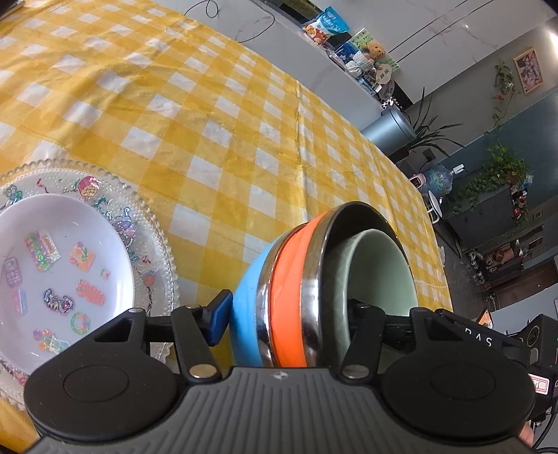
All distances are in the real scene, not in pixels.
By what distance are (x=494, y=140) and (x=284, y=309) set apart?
2800 mm

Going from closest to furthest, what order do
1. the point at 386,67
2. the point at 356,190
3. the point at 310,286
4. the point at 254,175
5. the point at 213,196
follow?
the point at 310,286, the point at 213,196, the point at 254,175, the point at 356,190, the point at 386,67

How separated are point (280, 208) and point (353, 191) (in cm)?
17.4

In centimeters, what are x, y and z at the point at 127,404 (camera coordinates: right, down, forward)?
(-3.4, 3.8, 4.1)

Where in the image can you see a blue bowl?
(246,297)

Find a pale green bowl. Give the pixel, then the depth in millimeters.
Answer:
(379,269), 163 millimeters

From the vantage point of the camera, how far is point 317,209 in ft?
0.989

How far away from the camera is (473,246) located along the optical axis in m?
2.895

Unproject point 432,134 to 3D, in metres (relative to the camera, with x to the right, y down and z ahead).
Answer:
(1.159, -0.740, 1.618)

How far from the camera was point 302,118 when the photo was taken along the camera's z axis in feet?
1.249

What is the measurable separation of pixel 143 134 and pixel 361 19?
167.5 cm

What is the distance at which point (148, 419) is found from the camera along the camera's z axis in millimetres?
39

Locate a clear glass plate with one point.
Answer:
(157, 244)

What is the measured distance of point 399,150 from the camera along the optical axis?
1726 mm

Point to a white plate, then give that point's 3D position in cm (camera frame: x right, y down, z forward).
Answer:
[70,251], at (-11.5, 1.0, 10.9)

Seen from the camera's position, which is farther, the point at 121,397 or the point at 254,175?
the point at 254,175

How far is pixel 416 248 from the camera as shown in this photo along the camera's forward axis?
19.24 inches

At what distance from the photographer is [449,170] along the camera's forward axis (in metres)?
2.122

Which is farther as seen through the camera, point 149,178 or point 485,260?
point 485,260

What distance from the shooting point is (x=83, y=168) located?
4.90 inches

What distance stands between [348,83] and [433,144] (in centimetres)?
83.8
